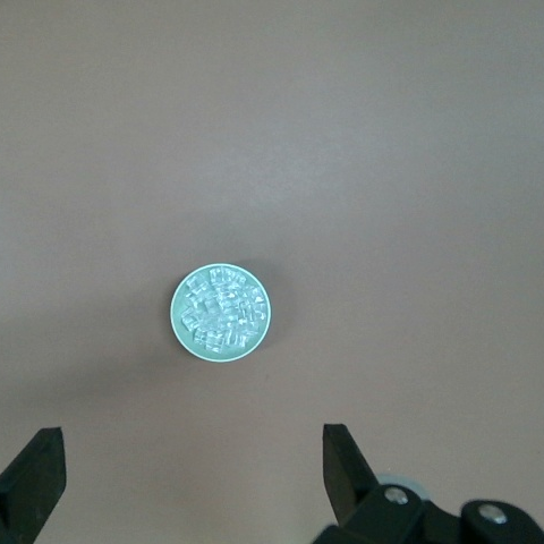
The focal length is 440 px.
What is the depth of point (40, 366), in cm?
64.9
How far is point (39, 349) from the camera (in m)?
0.646
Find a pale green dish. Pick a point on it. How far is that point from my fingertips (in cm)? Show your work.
Where the fingertips would meet: at (194, 433), depth ≈ 16.4 cm
Pale green dish: at (179, 305), depth ≈ 59.8 cm
Ahead = object depth − fingertip depth = 59.8 − 16.4 = 43.4 cm
Right of the fingertips ≈ -4.9 cm
Down from the fingertips ≈ -1.7 cm
Distance = √(ahead² + right² + down²) = √(43.4² + (-4.9)² + (-1.7)²) = 43.7 cm
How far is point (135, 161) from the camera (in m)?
0.618
